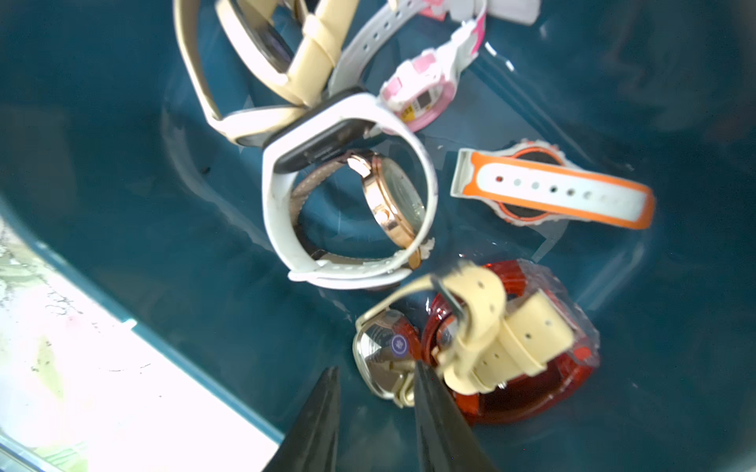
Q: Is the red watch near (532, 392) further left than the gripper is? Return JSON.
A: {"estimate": false}
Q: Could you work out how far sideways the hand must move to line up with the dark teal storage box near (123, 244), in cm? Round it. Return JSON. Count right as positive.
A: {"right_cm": -10}
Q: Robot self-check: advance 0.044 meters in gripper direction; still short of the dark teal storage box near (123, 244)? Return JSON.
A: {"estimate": false}
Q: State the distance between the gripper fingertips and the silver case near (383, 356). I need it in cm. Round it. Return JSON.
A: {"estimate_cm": 3}
